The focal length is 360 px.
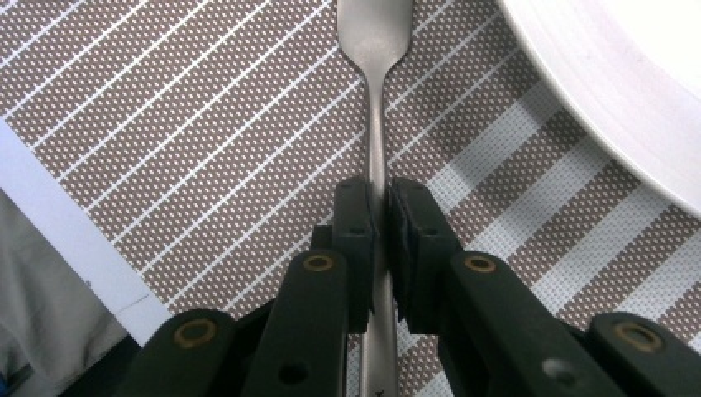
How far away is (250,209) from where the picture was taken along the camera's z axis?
110 millimetres

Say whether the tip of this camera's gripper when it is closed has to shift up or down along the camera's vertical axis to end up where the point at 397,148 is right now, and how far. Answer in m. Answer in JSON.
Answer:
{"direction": "up", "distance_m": 0.022}

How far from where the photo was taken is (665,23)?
11.4cm

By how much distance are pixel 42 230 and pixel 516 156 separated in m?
0.147

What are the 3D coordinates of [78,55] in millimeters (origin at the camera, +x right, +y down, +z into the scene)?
(-83, -44, 109)

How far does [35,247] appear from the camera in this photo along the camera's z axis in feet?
0.551

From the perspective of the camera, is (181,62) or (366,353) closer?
(366,353)

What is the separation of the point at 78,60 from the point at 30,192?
0.043 meters

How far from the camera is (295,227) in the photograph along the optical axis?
11.0 cm

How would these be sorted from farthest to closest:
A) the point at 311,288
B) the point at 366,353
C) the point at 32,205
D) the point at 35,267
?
the point at 35,267
the point at 32,205
the point at 366,353
the point at 311,288

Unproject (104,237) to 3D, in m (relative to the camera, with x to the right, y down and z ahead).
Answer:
(-0.074, 0.012, 0.108)

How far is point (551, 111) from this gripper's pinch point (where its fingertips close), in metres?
0.064

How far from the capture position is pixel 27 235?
0.533 ft

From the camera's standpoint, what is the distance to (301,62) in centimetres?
11.1

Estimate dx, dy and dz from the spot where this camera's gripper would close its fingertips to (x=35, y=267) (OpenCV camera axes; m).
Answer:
(-0.162, 0.027, 0.061)

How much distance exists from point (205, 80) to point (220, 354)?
87 mm

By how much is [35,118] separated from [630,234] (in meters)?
0.187

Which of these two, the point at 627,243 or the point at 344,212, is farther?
the point at 627,243

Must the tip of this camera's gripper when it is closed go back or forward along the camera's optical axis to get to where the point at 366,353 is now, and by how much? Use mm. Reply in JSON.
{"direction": "back", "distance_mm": 25}

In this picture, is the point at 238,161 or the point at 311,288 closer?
the point at 311,288

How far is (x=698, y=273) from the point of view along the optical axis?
0.112m

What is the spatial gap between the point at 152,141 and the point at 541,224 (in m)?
0.122

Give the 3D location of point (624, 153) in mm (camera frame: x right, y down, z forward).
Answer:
(60, -10, 78)

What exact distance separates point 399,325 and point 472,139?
6.0 cm

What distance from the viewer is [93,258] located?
0.108 meters

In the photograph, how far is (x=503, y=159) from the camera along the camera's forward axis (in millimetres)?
112

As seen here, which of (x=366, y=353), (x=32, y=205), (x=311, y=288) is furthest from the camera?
(x=32, y=205)
